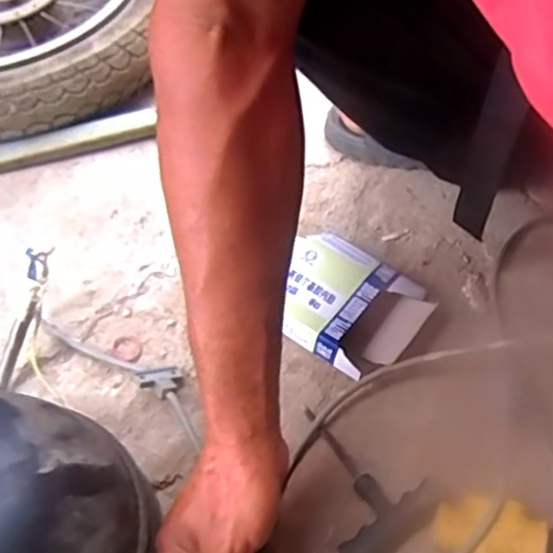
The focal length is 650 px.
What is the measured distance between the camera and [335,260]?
0.607m

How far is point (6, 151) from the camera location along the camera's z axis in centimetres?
77.7

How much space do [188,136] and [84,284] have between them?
0.325 meters

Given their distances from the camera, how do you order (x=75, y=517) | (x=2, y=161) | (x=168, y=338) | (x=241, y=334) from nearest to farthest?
(x=75, y=517) < (x=241, y=334) < (x=168, y=338) < (x=2, y=161)

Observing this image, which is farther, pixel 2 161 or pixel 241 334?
pixel 2 161

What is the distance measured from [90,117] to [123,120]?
0.033 metres

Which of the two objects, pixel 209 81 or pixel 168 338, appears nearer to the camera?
pixel 209 81

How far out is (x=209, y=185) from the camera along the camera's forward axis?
383 mm

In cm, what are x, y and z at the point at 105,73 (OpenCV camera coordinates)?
(-17.4, -21.2, 76.6)

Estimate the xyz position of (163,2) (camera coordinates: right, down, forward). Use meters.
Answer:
(-0.054, -0.140, 0.369)

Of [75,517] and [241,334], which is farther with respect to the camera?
[241,334]

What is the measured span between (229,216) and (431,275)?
293 mm

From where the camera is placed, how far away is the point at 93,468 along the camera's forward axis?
1.274ft

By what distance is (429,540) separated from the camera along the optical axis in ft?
1.574

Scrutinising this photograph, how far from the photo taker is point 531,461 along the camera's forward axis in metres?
0.506

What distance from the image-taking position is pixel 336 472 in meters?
0.532

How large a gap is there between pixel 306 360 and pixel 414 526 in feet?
0.582

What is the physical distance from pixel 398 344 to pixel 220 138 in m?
0.260

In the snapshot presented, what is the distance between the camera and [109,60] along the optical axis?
0.766 m

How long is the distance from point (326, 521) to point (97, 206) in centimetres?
40.9

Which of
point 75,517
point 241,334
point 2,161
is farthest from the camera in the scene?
point 2,161

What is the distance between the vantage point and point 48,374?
0.615 metres

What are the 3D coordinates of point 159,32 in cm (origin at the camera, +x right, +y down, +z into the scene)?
(-5.7, -12.6, 37.3)
